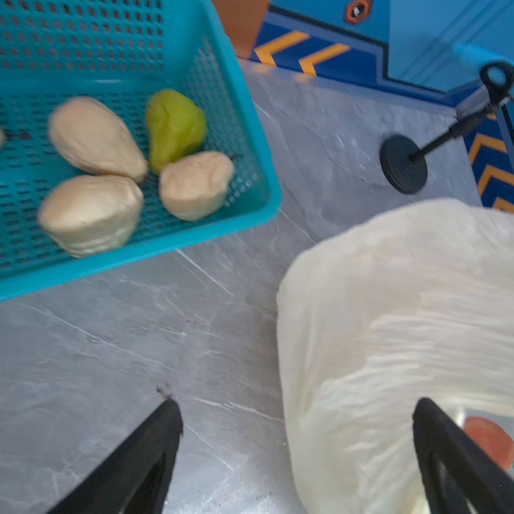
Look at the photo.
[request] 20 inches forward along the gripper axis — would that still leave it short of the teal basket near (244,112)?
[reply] no
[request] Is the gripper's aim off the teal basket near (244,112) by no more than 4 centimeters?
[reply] no
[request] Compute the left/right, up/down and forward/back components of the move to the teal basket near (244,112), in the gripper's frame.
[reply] left by 2.4 inches, up by 2.9 inches and forward by 11.1 inches
